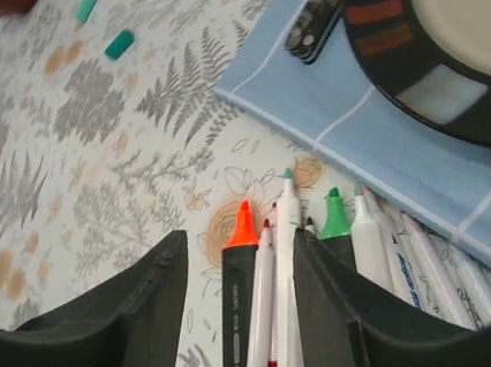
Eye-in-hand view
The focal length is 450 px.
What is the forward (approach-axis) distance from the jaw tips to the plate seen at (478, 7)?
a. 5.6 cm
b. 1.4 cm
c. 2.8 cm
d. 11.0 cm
d. 11.0 cm
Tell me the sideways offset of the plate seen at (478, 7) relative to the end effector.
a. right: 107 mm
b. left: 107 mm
a. right: 107 mm
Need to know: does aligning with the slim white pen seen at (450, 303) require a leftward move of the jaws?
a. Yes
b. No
b. No
